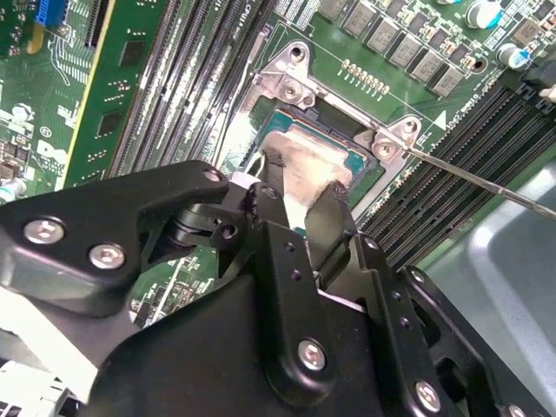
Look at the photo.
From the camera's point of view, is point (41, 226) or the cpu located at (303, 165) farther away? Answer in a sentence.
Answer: When the cpu located at (303, 165) and point (41, 226) are compared by camera distance, the farther is the cpu located at (303, 165).
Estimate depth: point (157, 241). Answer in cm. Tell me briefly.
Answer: The distance from the camera to point (157, 241) is 10.0 cm.
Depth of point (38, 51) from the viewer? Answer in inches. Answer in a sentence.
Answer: Relative to the camera, point (38, 51) sits at a depth of 5.4 in.
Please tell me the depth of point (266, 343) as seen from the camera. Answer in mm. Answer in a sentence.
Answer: From the viewpoint of this photo, point (266, 343) is 65 mm away.
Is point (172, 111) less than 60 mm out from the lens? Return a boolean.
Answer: false
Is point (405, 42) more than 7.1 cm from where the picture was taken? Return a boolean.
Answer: true
